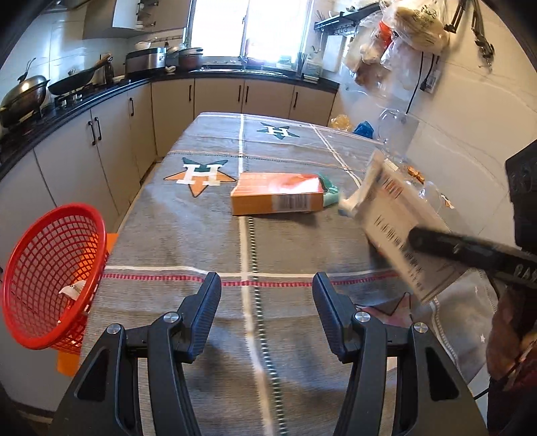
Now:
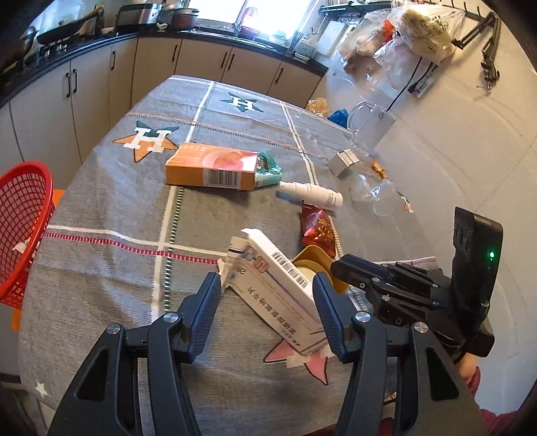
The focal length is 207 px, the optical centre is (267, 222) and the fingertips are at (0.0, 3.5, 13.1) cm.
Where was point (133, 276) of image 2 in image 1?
[220, 310]
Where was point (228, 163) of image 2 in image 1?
[293, 187]
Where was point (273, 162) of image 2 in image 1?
[328, 182]
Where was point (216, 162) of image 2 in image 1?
[283, 188]
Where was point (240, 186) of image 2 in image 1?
[310, 207]
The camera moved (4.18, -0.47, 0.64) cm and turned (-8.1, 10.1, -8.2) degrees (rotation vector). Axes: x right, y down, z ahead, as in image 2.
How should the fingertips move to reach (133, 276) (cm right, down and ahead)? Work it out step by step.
Same point in image 1: (220, 310)
Lens distortion: too large to triangulate
Estimated depth ≈ 14.4 cm
Right of the camera ≈ -11.4 cm
Down from the camera ≈ 4.6 cm
From the fingertips = (right, down, depth) − fingertips = (-11.4, 4.6, 14.4) − (0.0, 3.5, 13.1) = (-11.4, 1.1, 1.3) cm
Between the fingers? no
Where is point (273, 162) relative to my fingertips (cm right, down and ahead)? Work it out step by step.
Same point in image 1: (328, 182)
Lens distortion: too large to triangulate
Estimated depth ≈ 29.0 cm
Right of the camera ≈ 0.8 cm
Down from the camera ≈ -8.7 cm
From the fingertips = (right, down, depth) − fingertips = (0.8, -8.7, 29.0) − (0.0, 3.5, 13.1) = (0.8, -12.2, 15.9) cm
Between the fingers? no
